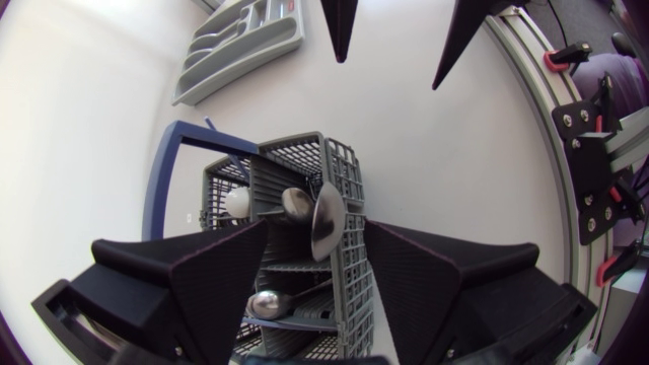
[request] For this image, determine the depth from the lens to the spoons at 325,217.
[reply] 12.4cm
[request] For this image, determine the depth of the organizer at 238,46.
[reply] 43.3cm
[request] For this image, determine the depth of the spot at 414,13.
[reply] 30.0cm
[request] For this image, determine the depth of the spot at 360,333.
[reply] 16.8cm
